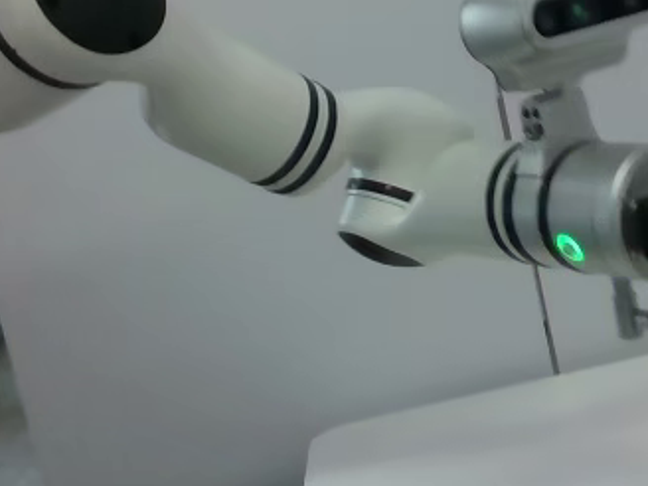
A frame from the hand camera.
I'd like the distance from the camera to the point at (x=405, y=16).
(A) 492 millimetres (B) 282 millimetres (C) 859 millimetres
(C)

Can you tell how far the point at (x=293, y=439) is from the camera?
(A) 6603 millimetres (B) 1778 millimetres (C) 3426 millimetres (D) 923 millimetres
(D)

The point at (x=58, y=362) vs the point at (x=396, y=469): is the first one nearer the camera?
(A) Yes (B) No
(B)

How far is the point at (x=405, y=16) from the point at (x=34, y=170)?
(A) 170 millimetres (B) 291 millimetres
(B)

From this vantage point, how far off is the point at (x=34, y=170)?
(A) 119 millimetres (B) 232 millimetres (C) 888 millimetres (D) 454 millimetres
(C)

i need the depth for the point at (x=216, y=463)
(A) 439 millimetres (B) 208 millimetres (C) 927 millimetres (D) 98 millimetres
(C)

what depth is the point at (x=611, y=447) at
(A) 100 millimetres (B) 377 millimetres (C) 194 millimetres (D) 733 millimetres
(D)

